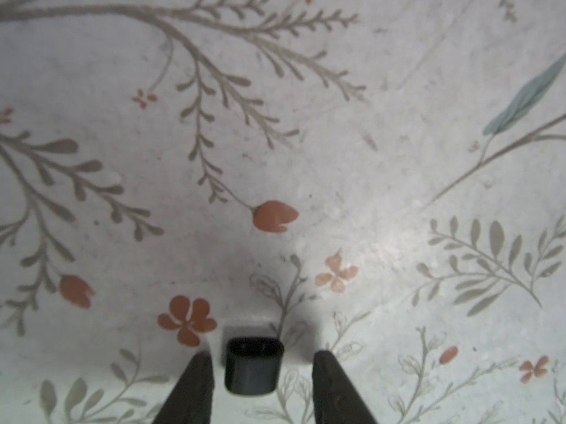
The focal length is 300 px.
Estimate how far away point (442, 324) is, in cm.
10.3
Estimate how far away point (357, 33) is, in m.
0.07
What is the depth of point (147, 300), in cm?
8.9
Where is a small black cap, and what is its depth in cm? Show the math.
Location: (254, 366)
Opposite edges: (224, 366), (280, 366)
Span in pixels = 280 - 224 = 56 px
Actual span ~ 1.7 cm
Depth = focal length * actual span / span in pixels = 300 * 1.7 / 56 = 9.1 cm
